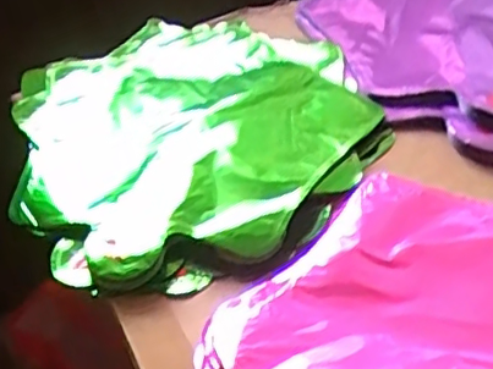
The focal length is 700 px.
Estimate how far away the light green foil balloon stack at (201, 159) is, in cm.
50.1
